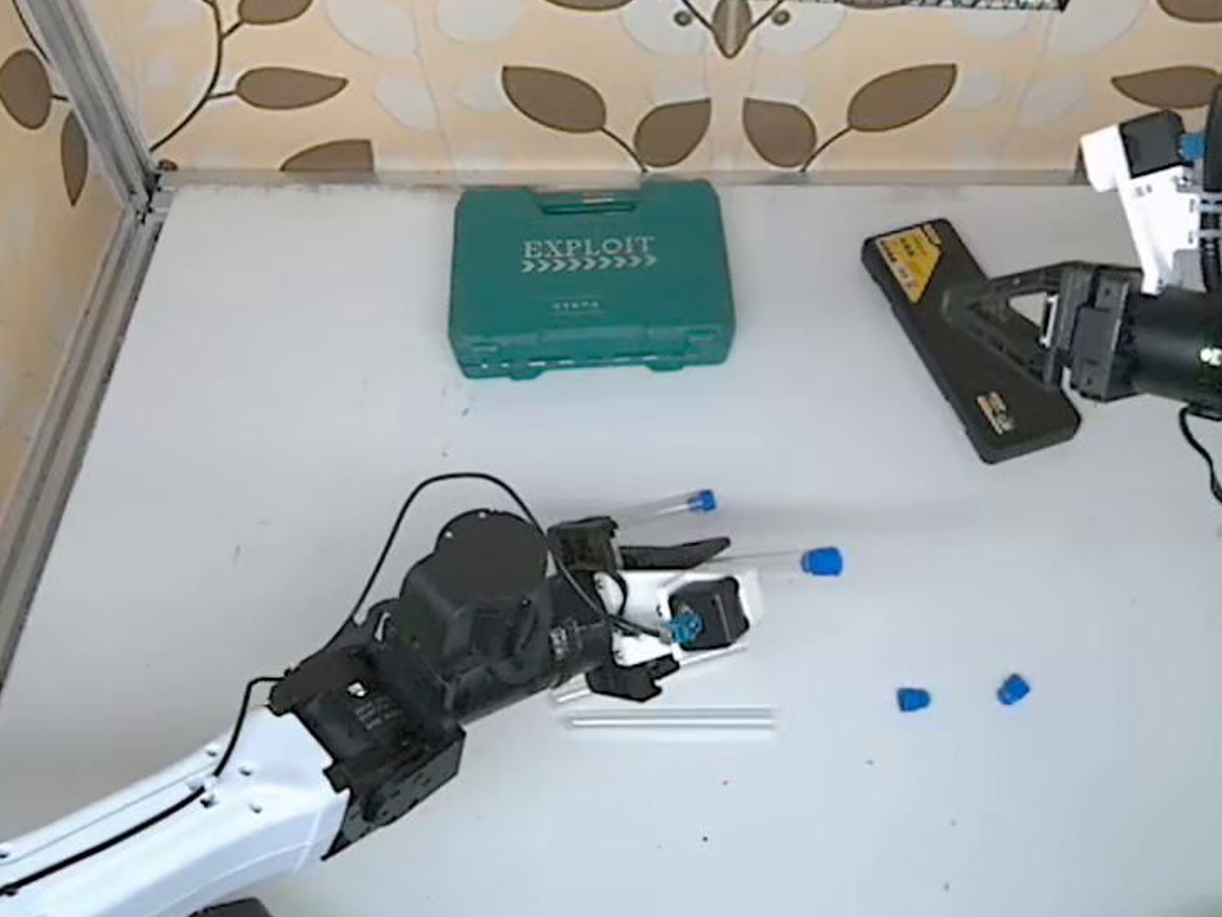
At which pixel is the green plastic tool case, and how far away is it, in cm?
(550, 275), 108.9 cm
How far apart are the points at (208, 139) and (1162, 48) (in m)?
0.918
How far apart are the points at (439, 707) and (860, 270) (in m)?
0.661
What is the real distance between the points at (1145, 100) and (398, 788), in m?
0.958
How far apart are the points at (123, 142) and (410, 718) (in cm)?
80.8
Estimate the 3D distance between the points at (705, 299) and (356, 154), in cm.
40.6
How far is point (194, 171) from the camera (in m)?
1.268
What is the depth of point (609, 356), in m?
1.054
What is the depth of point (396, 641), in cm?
62.1
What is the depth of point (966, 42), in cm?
113.9
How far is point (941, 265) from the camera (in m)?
1.124
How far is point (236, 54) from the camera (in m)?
1.151
